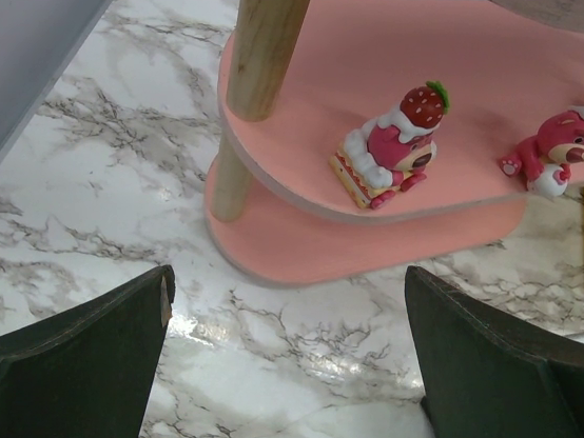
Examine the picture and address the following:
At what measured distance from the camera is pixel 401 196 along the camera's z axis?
25.5 cm

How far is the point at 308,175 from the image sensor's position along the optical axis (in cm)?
24.6

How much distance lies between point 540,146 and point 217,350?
0.309 meters

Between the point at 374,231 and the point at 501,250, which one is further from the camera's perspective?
the point at 501,250

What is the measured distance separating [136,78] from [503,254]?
48.0 cm

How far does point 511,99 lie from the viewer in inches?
12.41

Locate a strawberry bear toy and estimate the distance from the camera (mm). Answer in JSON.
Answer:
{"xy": [392, 146], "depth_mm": 210}

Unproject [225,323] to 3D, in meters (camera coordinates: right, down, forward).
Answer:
(-0.063, 0.100, 0.392)

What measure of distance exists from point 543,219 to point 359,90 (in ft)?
1.289

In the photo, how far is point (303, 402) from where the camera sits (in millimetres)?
382

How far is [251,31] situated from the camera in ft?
0.629

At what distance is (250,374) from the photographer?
0.381 meters

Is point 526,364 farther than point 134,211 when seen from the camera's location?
No

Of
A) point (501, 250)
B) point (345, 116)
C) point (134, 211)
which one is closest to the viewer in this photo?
point (345, 116)

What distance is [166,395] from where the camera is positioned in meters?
0.359

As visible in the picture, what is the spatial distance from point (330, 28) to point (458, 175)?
0.137m

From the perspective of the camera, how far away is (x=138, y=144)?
0.439 meters

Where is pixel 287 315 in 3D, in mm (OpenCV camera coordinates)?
(-5, 96, 409)
